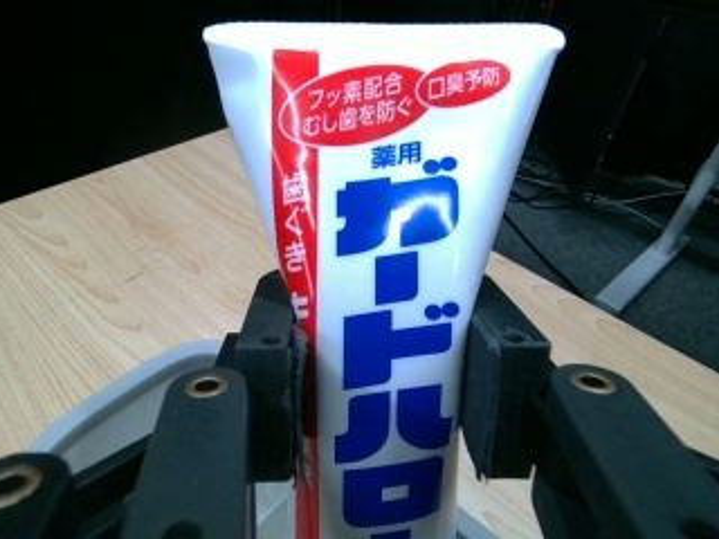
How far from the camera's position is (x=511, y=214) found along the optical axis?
1.67m

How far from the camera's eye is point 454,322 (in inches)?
3.25

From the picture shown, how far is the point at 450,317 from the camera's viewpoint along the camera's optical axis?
0.270ft

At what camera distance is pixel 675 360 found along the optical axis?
1.073 feet

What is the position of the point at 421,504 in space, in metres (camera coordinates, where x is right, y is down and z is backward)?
(0.011, 0.043, -0.090)

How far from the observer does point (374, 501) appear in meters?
0.09

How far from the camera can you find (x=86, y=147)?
0.78 m

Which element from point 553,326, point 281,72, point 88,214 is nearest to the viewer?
point 281,72

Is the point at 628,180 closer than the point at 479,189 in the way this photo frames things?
No

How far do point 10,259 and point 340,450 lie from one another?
36.5cm

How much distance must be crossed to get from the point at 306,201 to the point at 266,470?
0.04 meters

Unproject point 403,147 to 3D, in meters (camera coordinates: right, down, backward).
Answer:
(0.006, -0.018, -0.073)

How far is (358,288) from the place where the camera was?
0.08 m

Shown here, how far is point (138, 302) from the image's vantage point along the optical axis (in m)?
0.32

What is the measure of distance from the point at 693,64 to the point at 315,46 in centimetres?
192.8

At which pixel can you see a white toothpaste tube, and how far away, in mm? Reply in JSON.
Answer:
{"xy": [385, 225], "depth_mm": 76}

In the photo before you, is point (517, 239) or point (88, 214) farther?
point (517, 239)

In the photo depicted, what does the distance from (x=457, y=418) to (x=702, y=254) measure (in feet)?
5.93
